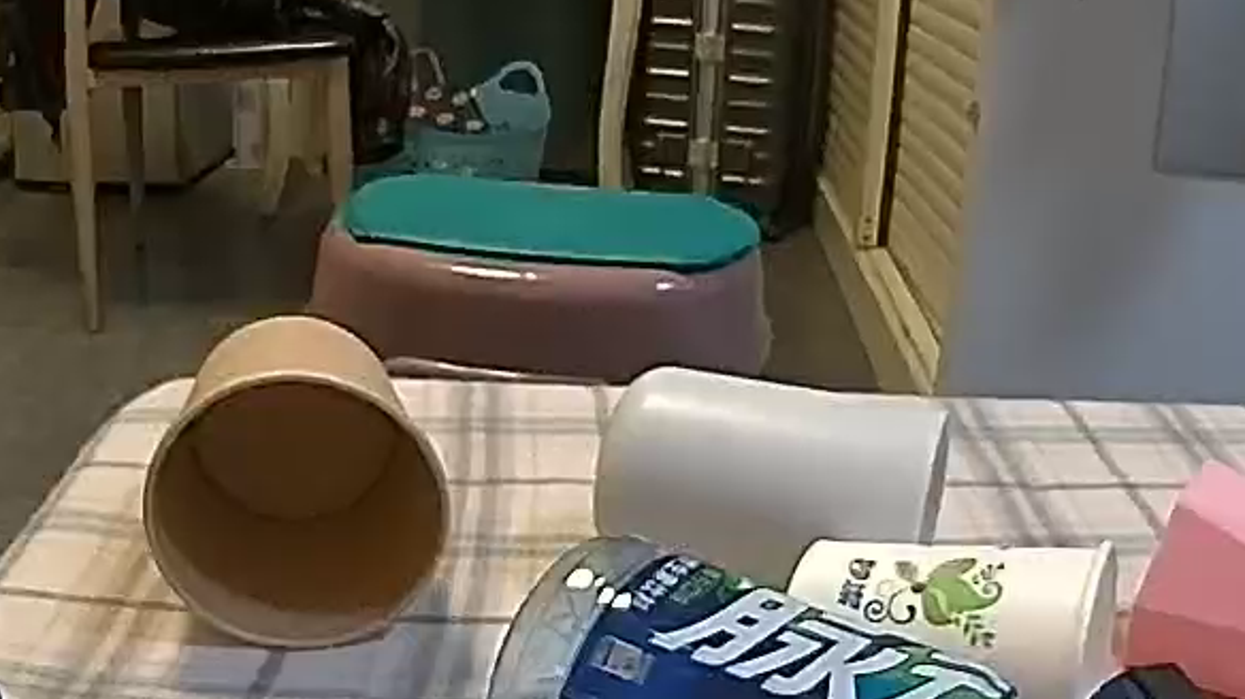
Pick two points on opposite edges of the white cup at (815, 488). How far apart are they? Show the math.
True span ≈ 10.3 cm
Endpoints: (599, 460), (937, 504)
Span in pixels = √((937 − 599)² + (504 − 460)²) = 341 px
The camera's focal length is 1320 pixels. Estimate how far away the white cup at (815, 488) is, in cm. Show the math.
Depth = focal length × true span / span in pixels = 1320 × 10.3 / 341 = 39.9 cm
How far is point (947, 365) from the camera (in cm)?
140.6
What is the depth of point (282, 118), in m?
2.753
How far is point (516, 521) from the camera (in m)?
0.456
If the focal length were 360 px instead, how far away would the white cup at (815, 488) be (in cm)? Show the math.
Depth = focal length × true span / span in pixels = 360 × 10.3 / 341 = 10.9 cm
